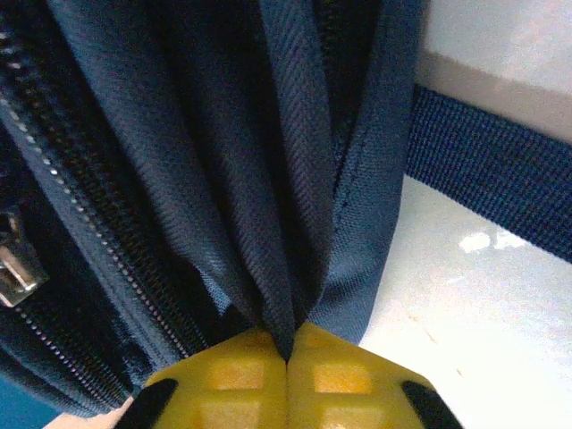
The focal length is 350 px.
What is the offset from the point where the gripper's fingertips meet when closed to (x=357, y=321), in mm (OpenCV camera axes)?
(25, 4, 30)

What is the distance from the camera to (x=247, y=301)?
77 mm

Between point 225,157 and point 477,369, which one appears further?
point 477,369

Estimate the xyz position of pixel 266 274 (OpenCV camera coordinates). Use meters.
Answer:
(-0.003, 0.013, 0.074)

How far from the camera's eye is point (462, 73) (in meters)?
0.074

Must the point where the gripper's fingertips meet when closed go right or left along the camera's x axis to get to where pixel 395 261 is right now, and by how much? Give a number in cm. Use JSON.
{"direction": "right", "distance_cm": 3.6}

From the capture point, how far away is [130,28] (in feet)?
0.187

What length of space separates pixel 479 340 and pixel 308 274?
6.5 centimetres

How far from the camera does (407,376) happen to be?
0.065m

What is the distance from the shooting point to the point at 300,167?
7.3 centimetres

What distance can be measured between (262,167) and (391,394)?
49 millimetres

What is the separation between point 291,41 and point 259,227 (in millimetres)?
36

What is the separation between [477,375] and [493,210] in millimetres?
67

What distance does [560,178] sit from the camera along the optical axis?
0.072 metres

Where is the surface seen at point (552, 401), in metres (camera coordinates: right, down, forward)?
(0.079, 0.055, 0.101)

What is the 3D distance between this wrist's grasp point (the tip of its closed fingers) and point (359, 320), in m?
0.040

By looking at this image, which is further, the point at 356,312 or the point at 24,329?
the point at 356,312

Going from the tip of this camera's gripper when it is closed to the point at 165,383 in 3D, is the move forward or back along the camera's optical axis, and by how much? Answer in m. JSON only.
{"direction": "back", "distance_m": 0.032}

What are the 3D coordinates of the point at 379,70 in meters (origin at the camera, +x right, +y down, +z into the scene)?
(0.020, -0.030, 0.074)

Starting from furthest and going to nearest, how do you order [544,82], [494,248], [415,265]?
[415,265] > [494,248] > [544,82]

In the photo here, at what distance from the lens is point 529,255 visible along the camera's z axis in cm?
8.4

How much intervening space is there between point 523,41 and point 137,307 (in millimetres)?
98

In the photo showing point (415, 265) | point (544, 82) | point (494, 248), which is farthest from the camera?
point (415, 265)

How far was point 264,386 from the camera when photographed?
63mm

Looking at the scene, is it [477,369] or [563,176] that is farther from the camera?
[477,369]

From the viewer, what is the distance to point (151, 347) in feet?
0.316
